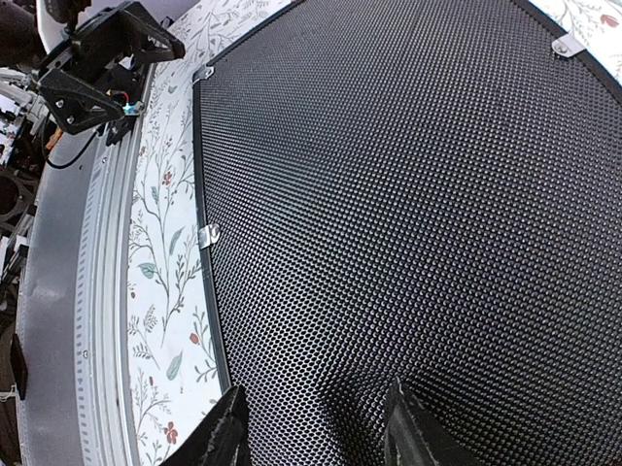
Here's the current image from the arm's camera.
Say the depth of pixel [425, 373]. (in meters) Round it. The camera is separated from pixel [425, 373] by 0.09 meters.
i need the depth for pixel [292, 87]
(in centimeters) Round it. The distance from the camera to pixel [292, 87] is 16 centimeters.
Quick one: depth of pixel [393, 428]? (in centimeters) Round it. The estimated depth of pixel [393, 428] from the camera is 8 centimeters.
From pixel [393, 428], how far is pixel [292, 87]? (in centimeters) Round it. The direct distance between pixel [393, 428] and pixel [292, 87] works out to 16 centimeters.
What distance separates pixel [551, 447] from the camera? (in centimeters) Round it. The range from the camera to pixel [551, 447] is 6 centimeters.
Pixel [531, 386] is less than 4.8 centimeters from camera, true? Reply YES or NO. NO.
